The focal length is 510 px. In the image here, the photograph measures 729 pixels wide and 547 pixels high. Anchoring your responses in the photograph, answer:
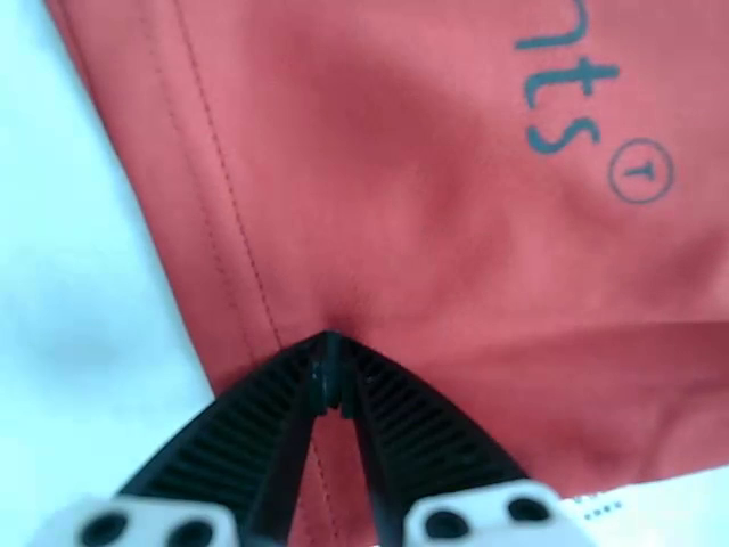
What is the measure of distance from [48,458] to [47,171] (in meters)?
0.078

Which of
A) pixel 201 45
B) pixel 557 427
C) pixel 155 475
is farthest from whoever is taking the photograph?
pixel 557 427

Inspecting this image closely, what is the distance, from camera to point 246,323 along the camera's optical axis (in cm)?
12.4

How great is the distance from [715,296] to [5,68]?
0.180 m

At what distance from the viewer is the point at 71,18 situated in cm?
10.6

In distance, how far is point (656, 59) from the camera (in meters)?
0.129

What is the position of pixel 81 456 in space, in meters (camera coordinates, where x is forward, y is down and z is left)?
(0.138, 0.049, 0.076)

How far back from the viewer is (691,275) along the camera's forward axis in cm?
13.9

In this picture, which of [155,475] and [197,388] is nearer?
[155,475]

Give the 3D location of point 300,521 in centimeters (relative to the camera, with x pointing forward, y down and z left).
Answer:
(14.1, 6.8, 1.8)

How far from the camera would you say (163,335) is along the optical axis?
126 millimetres

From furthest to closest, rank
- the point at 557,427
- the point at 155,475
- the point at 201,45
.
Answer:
1. the point at 557,427
2. the point at 201,45
3. the point at 155,475

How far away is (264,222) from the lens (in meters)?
0.120

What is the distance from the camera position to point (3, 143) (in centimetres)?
11.1

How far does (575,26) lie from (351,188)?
0.067 m

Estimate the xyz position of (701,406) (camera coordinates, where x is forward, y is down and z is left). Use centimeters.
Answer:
(14.5, 3.7, -9.4)

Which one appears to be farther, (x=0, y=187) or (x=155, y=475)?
(x=0, y=187)

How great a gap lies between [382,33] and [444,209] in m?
0.043

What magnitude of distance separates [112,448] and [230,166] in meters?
0.082

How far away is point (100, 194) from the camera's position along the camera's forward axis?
116 mm

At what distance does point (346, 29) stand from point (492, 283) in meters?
0.070

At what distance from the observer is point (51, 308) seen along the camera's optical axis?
0.124 m
